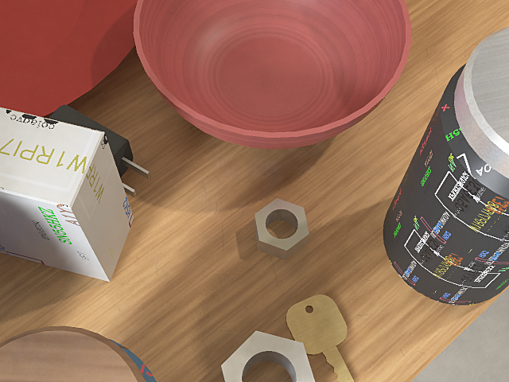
[request] State how much farther from the camera the bowl near (273, 64) is than the key near (320, 331).
[reply] Approximately 2.9 in
[request] State how much farther from the camera pixel (496, 314) is than pixel (236, 86).
[reply] Approximately 33.5 in
[request] State how much farther from the camera pixel (274, 28) is than pixel (487, 291).
[reply] Approximately 3.8 in
[request] State how much farther from the camera pixel (363, 97) is than pixel (70, 146).
[reply] Approximately 3.6 in
[request] State how much farther from the camera pixel (423, 9) is than the nut near (285, 214).
[reply] Approximately 3.1 in
